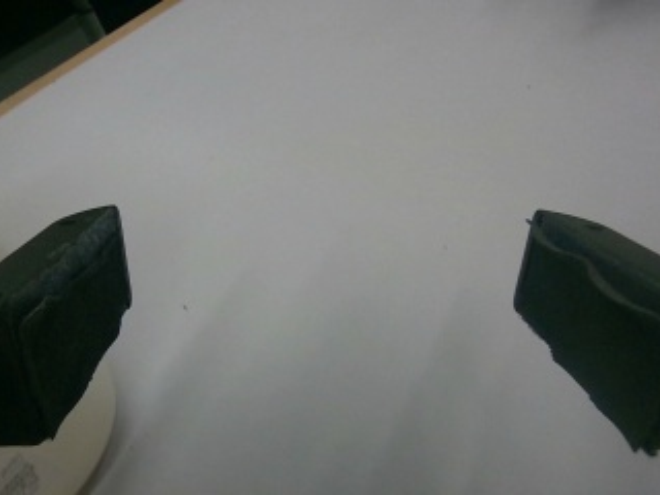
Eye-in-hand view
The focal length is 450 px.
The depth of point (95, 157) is 26.6 cm.
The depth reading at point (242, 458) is 12.9 cm.
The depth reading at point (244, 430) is 13.5 cm.
